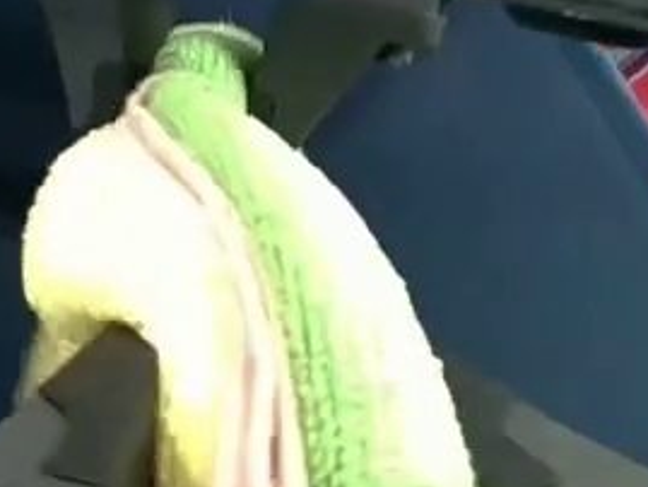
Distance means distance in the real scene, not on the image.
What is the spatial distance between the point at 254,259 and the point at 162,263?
0.011 metres

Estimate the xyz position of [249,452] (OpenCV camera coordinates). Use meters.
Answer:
(-0.007, 0.020, 0.075)

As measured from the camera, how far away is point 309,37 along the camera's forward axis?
0.525 ft

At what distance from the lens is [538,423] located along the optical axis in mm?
77

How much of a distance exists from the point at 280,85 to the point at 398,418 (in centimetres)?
10.5

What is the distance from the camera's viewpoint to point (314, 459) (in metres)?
0.074

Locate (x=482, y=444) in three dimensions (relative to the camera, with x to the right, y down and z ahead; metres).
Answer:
(0.013, 0.017, 0.073)

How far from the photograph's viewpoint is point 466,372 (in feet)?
0.291

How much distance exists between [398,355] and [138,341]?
0.028 meters

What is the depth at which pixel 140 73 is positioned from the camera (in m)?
0.175

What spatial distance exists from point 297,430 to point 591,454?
0.025 meters

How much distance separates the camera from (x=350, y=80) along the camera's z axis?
16.5cm

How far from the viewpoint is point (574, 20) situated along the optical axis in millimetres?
161

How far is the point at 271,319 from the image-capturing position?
0.270ft

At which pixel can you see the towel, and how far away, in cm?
[246,362], 8.0 cm
